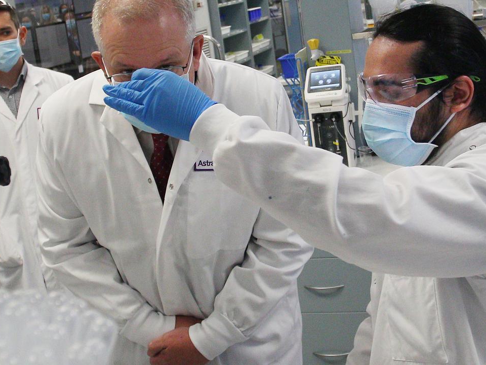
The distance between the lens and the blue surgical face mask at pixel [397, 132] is 1483 millimeters.
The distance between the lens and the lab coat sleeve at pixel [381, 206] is 1141 millimeters.
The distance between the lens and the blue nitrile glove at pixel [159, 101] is 1267 millimeters.
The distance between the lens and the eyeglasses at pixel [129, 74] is 1463 millimeters.
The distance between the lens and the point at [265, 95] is 1641 millimeters.
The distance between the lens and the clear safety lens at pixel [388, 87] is 1451 millimeters.
